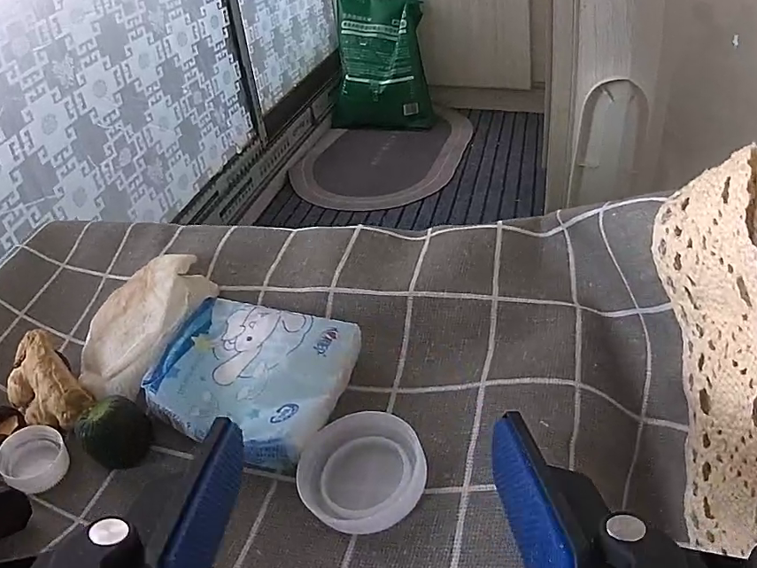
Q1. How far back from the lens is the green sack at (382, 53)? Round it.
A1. 50 inches

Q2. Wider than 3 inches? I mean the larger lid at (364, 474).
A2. nope

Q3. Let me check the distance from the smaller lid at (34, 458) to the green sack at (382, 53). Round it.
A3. 50 inches

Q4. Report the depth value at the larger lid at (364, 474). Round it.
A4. 6 inches

